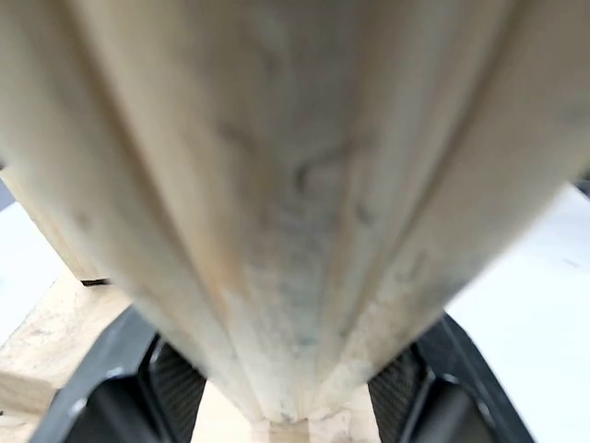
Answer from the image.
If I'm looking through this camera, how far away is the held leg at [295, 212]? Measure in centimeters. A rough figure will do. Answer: approx. 4 cm
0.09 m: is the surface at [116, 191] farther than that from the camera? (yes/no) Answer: no
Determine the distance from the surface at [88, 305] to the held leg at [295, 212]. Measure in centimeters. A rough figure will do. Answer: approx. 22 cm
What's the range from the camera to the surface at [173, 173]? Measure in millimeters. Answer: approx. 38 mm
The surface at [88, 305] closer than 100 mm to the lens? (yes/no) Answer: no
